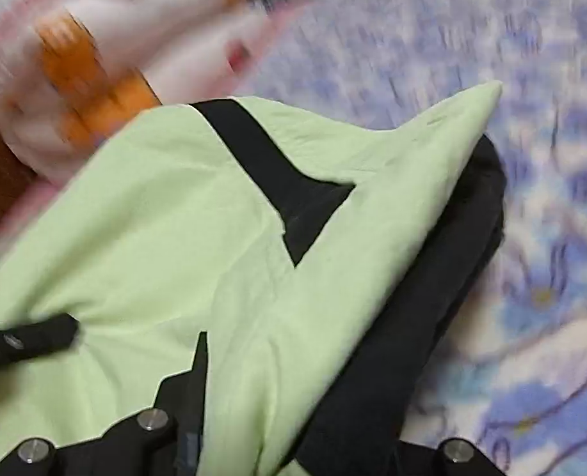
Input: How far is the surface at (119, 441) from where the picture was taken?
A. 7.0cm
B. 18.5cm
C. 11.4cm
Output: A.
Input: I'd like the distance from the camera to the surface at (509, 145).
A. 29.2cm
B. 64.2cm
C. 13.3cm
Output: A.
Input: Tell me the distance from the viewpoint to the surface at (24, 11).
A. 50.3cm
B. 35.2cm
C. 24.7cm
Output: A.
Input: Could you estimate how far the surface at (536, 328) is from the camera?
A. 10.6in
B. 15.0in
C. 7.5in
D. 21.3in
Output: C.
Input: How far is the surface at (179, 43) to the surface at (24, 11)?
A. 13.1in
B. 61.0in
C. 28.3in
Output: A.
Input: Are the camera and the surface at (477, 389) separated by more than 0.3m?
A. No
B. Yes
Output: A.
